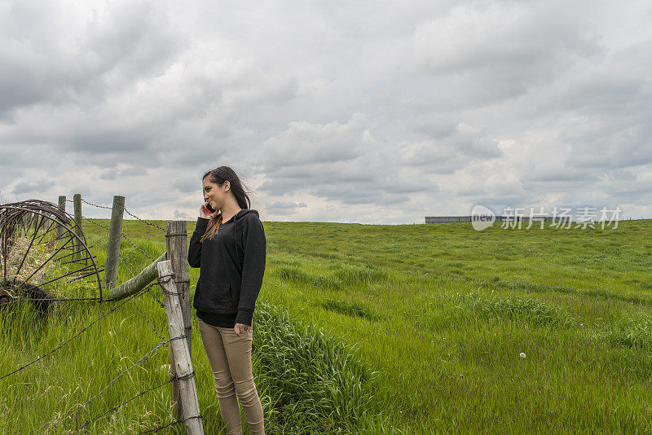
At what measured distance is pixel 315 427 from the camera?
4207mm

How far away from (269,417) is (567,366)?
4516mm

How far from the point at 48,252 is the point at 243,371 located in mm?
5127

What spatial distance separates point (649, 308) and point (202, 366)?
1237cm

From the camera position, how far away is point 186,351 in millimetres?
3242

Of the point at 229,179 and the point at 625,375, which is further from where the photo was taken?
the point at 625,375

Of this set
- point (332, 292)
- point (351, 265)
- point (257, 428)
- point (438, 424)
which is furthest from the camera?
point (351, 265)

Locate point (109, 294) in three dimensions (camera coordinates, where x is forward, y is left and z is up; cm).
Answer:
(586, 337, -120)

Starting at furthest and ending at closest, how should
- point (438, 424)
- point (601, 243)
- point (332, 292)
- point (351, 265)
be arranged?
point (601, 243) > point (351, 265) > point (332, 292) > point (438, 424)

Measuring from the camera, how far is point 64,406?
3.63 m

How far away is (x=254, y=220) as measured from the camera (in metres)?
3.21

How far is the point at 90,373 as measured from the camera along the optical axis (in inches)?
165

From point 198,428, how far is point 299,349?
1.89m

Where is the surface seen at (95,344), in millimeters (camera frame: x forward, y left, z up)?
(4688, 2867, -1578)

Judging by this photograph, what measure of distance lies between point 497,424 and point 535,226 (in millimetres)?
44504

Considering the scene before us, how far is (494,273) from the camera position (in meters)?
16.3

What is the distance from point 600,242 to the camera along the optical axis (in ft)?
89.7

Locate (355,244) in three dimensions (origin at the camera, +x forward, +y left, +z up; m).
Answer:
(30.06, -2.38, -2.18)

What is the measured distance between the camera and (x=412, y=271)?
1608 centimetres

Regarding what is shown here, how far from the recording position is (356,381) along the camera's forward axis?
4.73 m

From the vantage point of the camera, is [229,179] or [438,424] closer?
[229,179]

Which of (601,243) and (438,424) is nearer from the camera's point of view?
(438,424)

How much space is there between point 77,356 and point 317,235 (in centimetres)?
3299
